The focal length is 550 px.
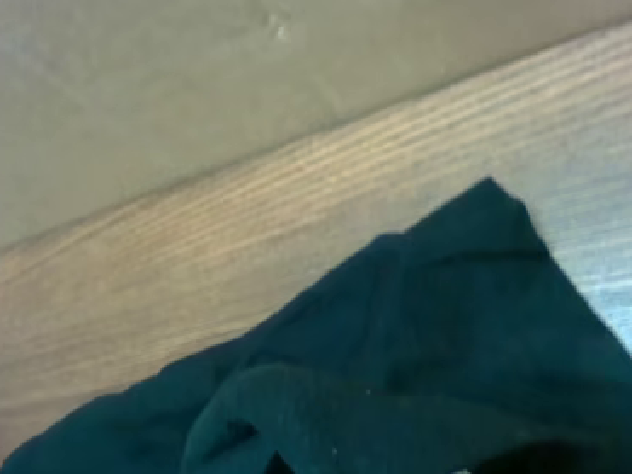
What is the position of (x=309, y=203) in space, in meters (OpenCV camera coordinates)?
(-0.005, -0.024, 0.411)

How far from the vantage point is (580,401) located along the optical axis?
0.267 meters

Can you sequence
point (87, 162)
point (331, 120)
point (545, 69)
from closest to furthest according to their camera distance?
point (545, 69) < point (331, 120) < point (87, 162)

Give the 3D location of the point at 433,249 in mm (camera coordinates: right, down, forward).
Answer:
(72, 8, 334)

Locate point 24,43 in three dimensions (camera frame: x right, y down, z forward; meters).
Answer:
(-0.179, -0.119, 0.345)

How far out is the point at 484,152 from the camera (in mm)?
356

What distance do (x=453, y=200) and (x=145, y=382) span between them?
263mm

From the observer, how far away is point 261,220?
427mm

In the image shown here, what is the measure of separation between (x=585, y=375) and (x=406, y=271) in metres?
0.113

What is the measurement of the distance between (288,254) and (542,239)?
0.571 feet

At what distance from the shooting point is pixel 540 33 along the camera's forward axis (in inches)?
13.99

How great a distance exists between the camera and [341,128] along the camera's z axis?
1.382 feet

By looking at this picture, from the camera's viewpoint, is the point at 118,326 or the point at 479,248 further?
the point at 118,326

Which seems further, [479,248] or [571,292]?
[479,248]

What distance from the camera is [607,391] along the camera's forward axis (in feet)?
0.871

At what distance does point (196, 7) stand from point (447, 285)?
0.221 metres

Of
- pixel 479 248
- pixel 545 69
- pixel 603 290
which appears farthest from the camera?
pixel 545 69

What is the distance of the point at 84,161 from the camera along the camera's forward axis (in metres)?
0.455

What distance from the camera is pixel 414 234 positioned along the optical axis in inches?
13.71

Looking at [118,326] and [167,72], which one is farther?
[118,326]

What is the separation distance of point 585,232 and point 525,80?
11.3 cm

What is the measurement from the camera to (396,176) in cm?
38.3

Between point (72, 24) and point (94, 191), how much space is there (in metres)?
0.191
